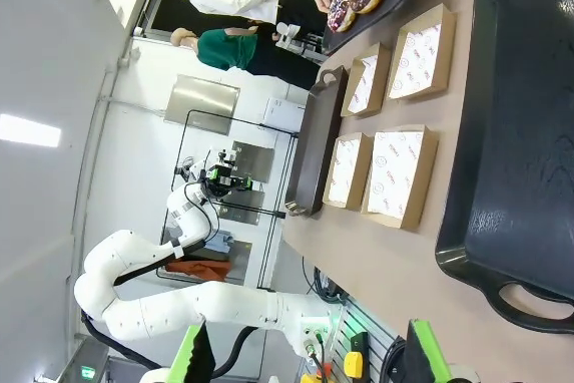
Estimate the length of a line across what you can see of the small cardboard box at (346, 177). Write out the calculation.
Real size ≈ 14.6 cm
Opposite edges: (340, 206), (357, 133)
Apparent size = √((357 − 340)² + (206 − 133)²) = 75 px
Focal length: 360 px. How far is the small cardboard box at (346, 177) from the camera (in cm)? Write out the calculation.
Depth = focal length × real size / apparent size = 360 × 14.6 / 75 = 70.1 cm
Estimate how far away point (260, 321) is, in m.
0.96
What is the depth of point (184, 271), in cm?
401.1
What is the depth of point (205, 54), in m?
2.50
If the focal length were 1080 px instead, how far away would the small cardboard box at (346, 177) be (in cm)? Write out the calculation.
Depth = focal length × real size / apparent size = 1080 × 14.6 / 75 = 210.2 cm
